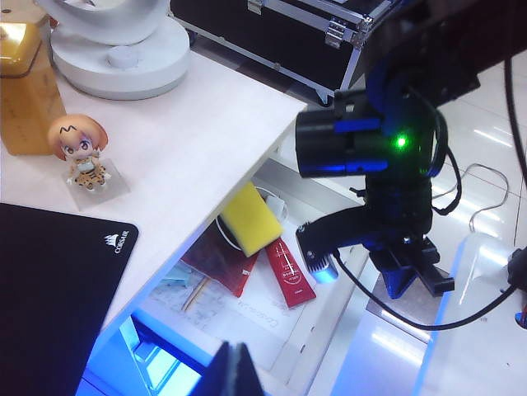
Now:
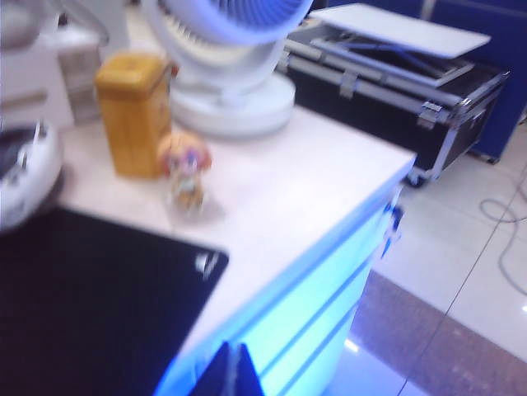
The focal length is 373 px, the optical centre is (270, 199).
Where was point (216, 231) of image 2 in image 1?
[123, 203]
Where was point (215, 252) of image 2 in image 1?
[124, 229]
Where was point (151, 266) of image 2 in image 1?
[63, 248]
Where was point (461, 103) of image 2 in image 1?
[364, 21]
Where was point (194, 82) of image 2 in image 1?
[78, 34]
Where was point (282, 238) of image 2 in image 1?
[187, 203]
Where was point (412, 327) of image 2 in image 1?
hidden
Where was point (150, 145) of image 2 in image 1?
[39, 122]
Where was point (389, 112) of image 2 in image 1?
[298, 30]
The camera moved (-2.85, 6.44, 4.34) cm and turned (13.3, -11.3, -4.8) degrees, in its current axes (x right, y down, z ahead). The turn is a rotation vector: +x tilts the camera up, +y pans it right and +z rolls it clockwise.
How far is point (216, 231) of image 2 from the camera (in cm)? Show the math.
Match in image 1: (123, 203)
Lens distortion: small
With the camera's turn undone = (123, 203) rotated by (-13.3, 11.3, 4.8) degrees = (197, 280)
Parallax in y = 280 − 231 = 49 px
Pixels from centre = 280 − 199 = 81 px
Depth = (focal length × move down − pixels from centre × move ahead) / parallax = (373 × 6.44 − 81 × 4.34) / 49 = (2402.12 − 351.54) / 49 = 2050.58 / 49 = 41.8 cm
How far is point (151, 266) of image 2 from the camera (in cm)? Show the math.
Match in image 1: (63, 248)
Lens distortion: small
With the camera's turn undone = (63, 248) rotated by (-13.3, 11.3, 4.8) degrees = (136, 318)
Parallax in y = 318 − 266 = 52 px
Pixels from centre = 318 − 199 = 119 px
Depth = (focal length × move down − pixels from centre × move ahead) / parallax = (373 × 6.44 − 119 × 4.34) / 52 = (2402.12 − 516.46) / 52 = 1885.66 / 52 = 36.3 cm
